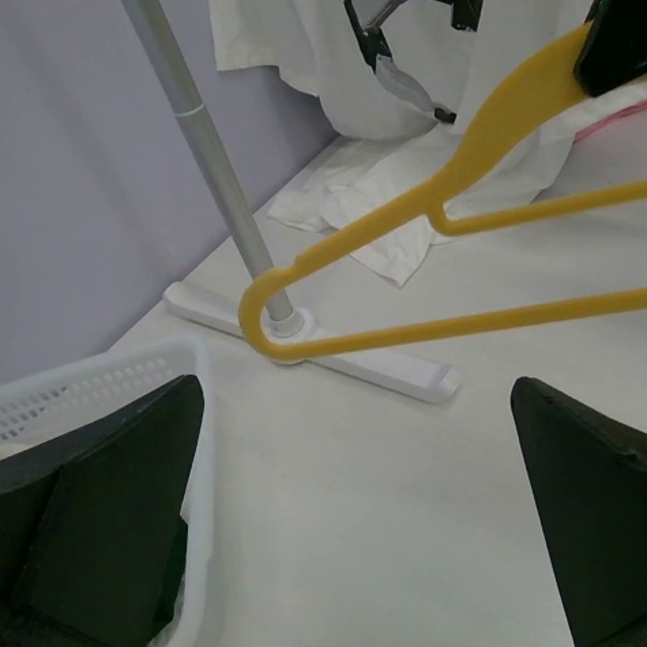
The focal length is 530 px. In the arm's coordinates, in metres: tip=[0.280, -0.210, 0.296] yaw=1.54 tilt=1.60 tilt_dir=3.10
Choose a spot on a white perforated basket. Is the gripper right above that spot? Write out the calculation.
White perforated basket: pixel (41, 407)
Going straight down, the gripper lands at: (475, 629)
Gap right in the picture ~ -0.358 m
Gap up in the picture ~ 0.176 m
Picture right, in the arm's axes = (cos(yaw), sin(yaw)) = (cos(1.54), sin(1.54)) = (0.031, 1.000)
Picture up, in the arm's axes = (-sin(yaw), cos(yaw)) = (-1.000, 0.031)
Move = gap right * picture right + gap up * picture up = -0.358 * (0.031, 1.000) + 0.176 * (-1.000, 0.031) = (-0.187, -0.353) m
Target = tip + move = (0.280, -0.210) + (-0.187, -0.353) = (0.093, -0.563) m
Distance to move = sqrt((-0.187)**2 + (-0.353)**2) = 0.399 m
Lined up (within 0.02 m)? 0.399 >= 0.02, so no
